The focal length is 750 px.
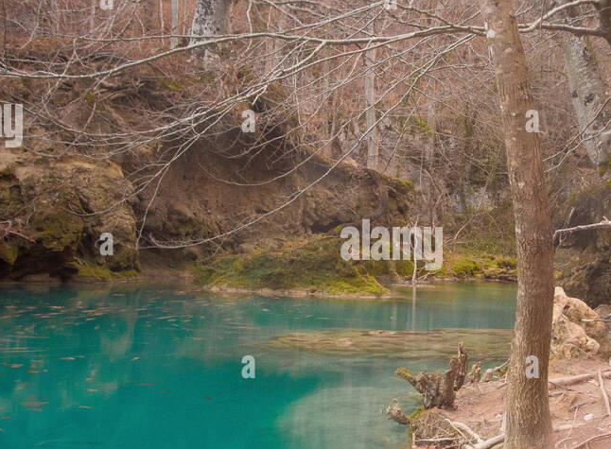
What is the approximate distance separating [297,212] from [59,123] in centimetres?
1527

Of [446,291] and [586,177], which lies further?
[446,291]

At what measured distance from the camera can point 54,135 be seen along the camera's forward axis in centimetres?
1919

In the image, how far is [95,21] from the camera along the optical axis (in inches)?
335

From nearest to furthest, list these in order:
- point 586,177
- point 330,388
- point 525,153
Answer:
point 525,153
point 330,388
point 586,177

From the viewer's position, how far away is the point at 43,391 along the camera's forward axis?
9.60 meters

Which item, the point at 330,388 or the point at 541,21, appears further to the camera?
the point at 330,388

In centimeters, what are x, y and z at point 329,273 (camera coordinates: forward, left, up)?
(2041, -68, -135)

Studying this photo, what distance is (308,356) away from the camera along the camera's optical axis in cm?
1190

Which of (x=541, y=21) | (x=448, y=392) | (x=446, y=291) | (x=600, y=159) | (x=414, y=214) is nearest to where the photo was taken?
(x=541, y=21)

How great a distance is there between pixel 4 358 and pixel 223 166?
43.4 feet

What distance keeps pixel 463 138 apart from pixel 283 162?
24.2 feet

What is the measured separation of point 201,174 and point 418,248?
24.9 ft

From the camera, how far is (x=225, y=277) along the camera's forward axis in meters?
21.0

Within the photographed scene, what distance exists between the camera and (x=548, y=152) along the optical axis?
2194cm

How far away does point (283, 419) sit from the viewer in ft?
28.6

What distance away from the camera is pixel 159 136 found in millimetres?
7555

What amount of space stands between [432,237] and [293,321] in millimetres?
12368

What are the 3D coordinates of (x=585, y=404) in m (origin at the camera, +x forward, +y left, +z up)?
(6.71, -2.63, -1.68)

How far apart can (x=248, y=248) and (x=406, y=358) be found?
10833mm

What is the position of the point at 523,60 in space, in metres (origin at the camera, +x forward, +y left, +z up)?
(5.47, -1.60, 1.19)

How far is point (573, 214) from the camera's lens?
13.2m

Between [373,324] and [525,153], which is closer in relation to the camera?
[525,153]
